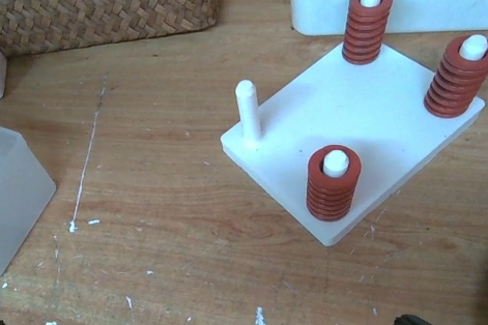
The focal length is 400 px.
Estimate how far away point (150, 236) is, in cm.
31.5
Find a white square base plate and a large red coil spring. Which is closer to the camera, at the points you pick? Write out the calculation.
White square base plate: at (367, 109), depth ≈ 31.0 cm
Large red coil spring: at (329, 195), depth ≈ 24.1 cm
Compare the depths: 24.1 < 31.0
Answer: large red coil spring
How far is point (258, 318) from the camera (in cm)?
27.0
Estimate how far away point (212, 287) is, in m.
0.286
